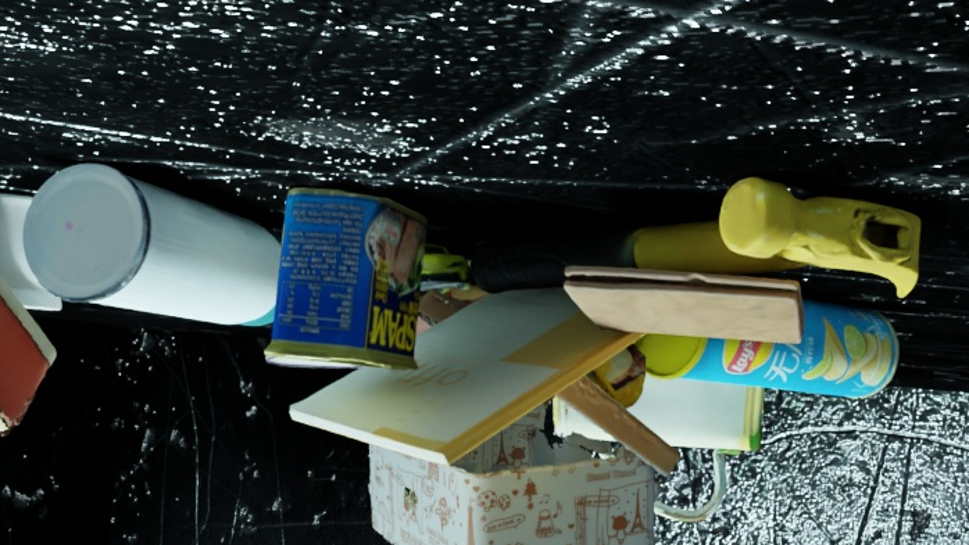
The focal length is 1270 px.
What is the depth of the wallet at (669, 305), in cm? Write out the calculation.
Opposite edges: (564, 292), (801, 310)
True span parallel to the image plane ≈ 11.0 cm
Span in pixels = sqrt((801 - 564)^2 + (310 - 292)^2) = 238 px
Depth = focal length * true span / span in pixels = 1270 * 11.0 / 238 = 58.7 cm
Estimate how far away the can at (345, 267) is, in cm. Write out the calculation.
Opposite edges: (345, 191), (345, 368)
True span parallel to the image plane ≈ 9.1 cm
Span in pixels = 368 - 191 = 177 px
Depth = focal length * true span / span in pixels = 1270 * 9.1 / 177 = 65.3 cm
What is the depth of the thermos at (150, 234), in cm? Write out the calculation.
Opposite edges: (23, 224), (278, 263)
True span parallel to the image plane ≈ 14.3 cm
Span in pixels = sqrt((278 - 23)^2 + (263 - 224)^2) = 258 px
Depth = focal length * true span / span in pixels = 1270 * 14.3 / 258 = 70.4 cm
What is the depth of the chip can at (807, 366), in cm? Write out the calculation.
Opposite edges: (639, 339), (897, 366)
True span parallel to the image plane ≈ 18.4 cm
Span in pixels = sqrt((897 - 639)^2 + (366 - 339)^2) = 259 px
Depth = focal length * true span / span in pixels = 1270 * 18.4 / 259 = 90.2 cm
